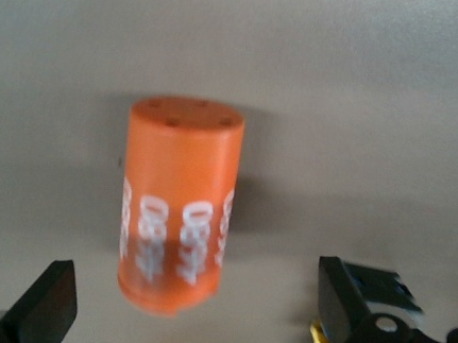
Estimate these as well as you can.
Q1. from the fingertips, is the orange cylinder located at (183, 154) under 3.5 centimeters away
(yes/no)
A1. no

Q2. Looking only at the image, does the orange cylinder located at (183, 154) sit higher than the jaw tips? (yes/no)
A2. yes

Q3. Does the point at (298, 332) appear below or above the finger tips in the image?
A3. below

